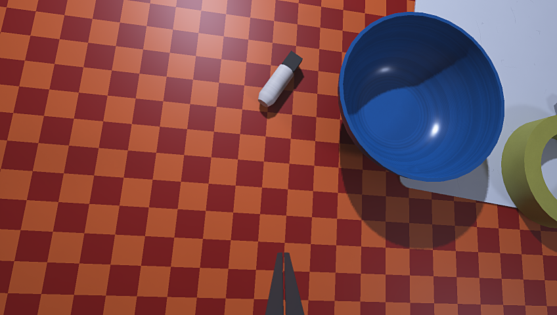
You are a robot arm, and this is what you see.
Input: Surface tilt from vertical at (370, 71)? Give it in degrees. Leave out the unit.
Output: 51
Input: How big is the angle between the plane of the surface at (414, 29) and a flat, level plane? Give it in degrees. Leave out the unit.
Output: 69
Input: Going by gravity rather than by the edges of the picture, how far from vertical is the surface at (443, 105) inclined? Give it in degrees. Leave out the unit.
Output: 46
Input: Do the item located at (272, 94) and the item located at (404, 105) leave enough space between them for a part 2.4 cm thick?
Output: Yes
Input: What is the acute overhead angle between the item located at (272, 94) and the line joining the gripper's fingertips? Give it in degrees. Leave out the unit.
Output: 55
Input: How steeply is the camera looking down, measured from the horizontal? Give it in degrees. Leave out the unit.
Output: 78
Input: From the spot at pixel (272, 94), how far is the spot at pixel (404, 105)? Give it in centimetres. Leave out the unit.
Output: 13.1
